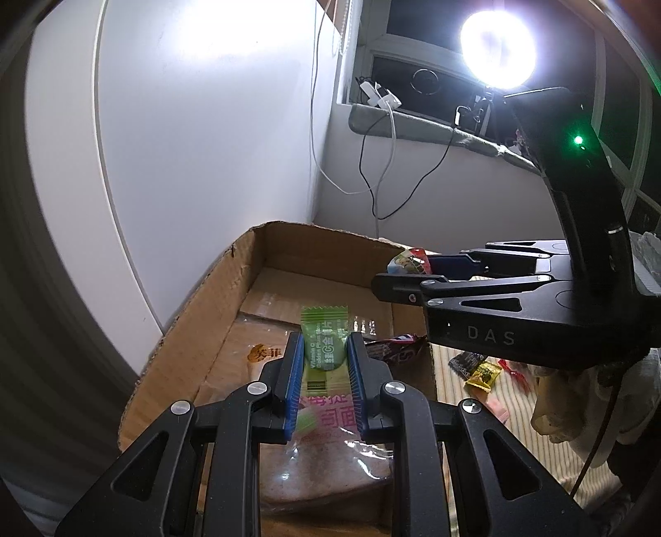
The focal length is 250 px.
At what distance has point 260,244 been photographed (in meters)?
0.27

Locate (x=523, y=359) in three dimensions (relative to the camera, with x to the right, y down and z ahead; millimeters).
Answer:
(70, 30, 66)

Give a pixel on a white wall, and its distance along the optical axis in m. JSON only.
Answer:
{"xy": [198, 157], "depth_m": 0.153}

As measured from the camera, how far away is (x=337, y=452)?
120 millimetres

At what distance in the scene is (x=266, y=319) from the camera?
0.776ft

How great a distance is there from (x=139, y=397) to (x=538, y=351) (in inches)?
7.54

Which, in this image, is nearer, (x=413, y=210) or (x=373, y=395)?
(x=373, y=395)

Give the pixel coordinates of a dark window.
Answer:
(412, 69)

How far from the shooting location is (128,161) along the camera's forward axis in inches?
3.59

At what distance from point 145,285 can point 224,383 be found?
0.10 meters

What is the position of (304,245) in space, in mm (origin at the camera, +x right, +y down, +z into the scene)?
(-23, -32, 278)

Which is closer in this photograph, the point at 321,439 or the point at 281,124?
the point at 321,439

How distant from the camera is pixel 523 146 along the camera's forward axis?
3.105 feet

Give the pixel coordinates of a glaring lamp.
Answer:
(498, 50)

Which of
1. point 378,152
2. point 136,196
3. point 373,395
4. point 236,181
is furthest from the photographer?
point 378,152

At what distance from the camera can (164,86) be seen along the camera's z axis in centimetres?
9.2

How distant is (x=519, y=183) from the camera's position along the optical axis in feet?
1.79

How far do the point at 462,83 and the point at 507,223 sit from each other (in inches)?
38.17

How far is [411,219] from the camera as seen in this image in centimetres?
69.5

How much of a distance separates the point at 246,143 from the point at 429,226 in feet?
2.02
